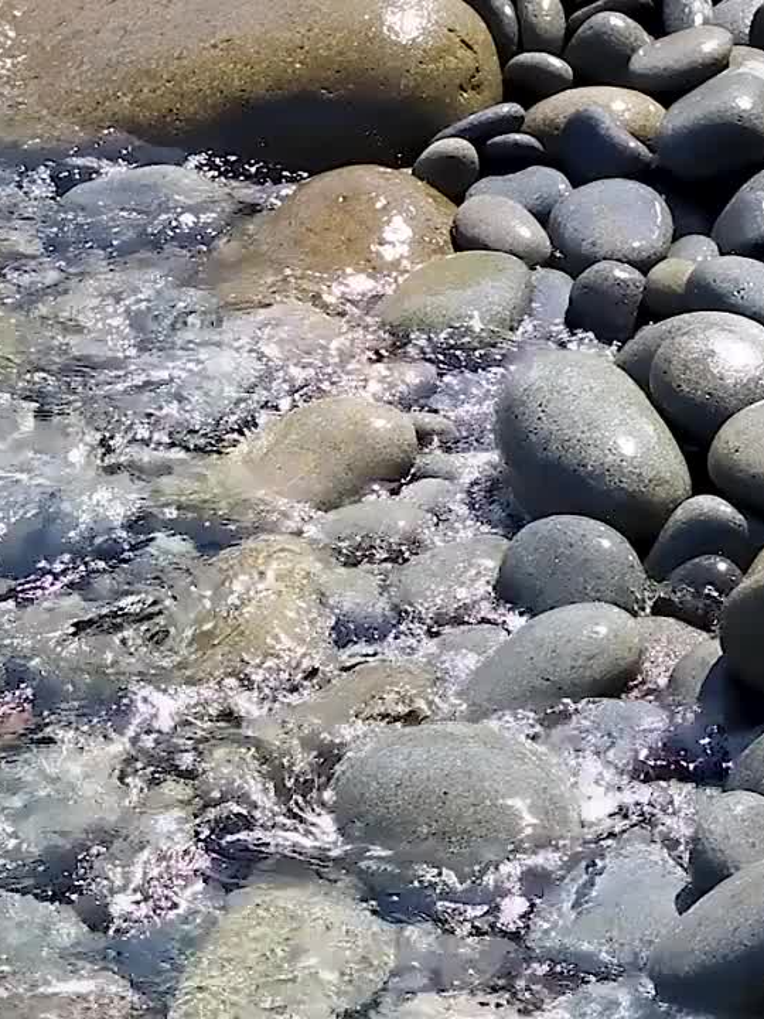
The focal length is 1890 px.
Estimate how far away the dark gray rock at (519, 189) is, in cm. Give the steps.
Edge pixels: (467, 193), (571, 185)
Physical span: about 39.2 cm
Apparent span = sqrt((571 - 467)^2 + (193 - 185)^2) = 104 px
Depth = focal length * physical span / apparent span = 1890 * 39.2 / 104 = 712.4 cm
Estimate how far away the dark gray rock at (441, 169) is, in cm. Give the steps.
Edge pixels: (426, 147), (476, 181)
Physical span: about 23.1 cm
Apparent span = sqrt((476 - 426)^2 + (181 - 147)^2) = 60 px
Depth = focal length * physical span / apparent span = 1890 * 23.1 / 60 = 727.6 cm
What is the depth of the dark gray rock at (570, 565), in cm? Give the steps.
Edge pixels: (495, 584), (646, 579)
Physical span: about 39.9 cm
Apparent span = sqrt((646 - 495)^2 + (584 - 579)^2) = 151 px
Depth = focal length * physical span / apparent span = 1890 * 39.9 / 151 = 499.4 cm
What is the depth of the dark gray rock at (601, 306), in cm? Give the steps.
Edge pixels: (620, 262), (599, 340)
Physical span: about 27.1 cm
Apparent span = sqrt((620 - 599)^2 + (340 - 262)^2) = 81 px
Depth = focal length * physical span / apparent span = 1890 * 27.1 / 81 = 632.3 cm
